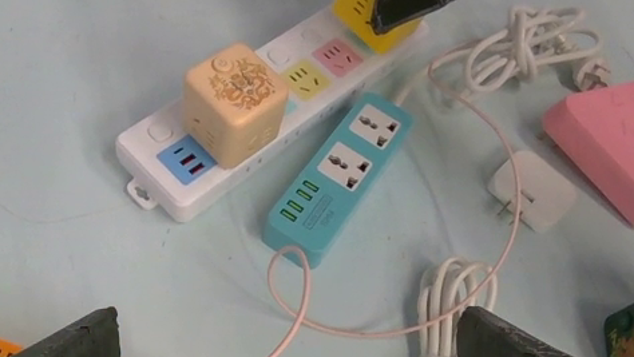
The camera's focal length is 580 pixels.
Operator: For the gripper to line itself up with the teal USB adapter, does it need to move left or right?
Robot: Right
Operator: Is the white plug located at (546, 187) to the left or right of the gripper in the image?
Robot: Right
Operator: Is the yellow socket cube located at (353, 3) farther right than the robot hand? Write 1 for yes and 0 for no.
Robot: 1
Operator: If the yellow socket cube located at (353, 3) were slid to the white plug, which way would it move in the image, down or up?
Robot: Down
